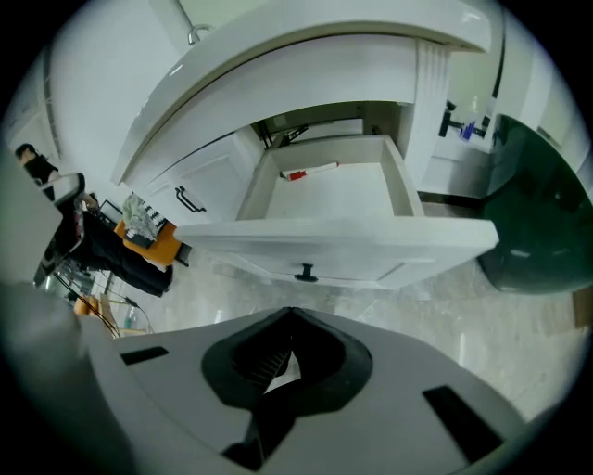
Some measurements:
How far is the floor at (408, 315) from me, looking through this camera in centimetres?
The floor at (408, 315) sits about 47.3 cm away.

does the point at (188, 212) sit further than 99 cm away from the lens
True or false?
false

I need the actual distance from the point at (199, 253) to the floor at (408, 315), not the on-screen one. Answer in centimetres.
Just about 145.4 cm.

What's the distance from my viewpoint to the point at (231, 188) in centimetres?
Somewhere near 34.8 cm.

Range to the point at (334, 196) in centimetres?
Estimated at 25.2 cm.

Tell me which of the point at (199, 253) and the point at (228, 301) sits nearer to the lens.
Closer: the point at (228, 301)

